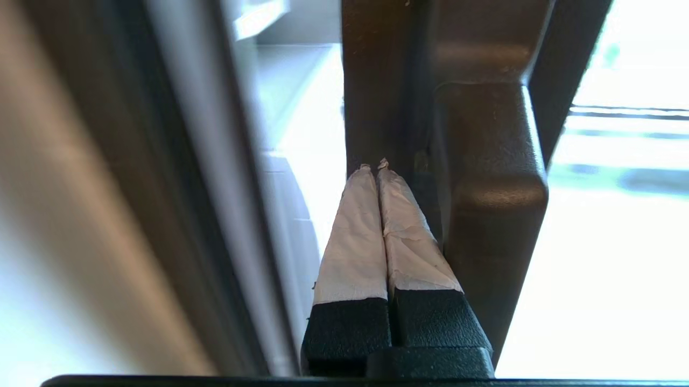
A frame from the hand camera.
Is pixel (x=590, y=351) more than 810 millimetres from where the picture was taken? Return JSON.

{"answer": true}

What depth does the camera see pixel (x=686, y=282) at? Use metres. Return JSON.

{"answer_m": 1.229}

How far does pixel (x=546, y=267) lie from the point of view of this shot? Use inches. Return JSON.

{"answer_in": 52.6}

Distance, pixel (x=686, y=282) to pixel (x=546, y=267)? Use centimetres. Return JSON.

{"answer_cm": 45.3}

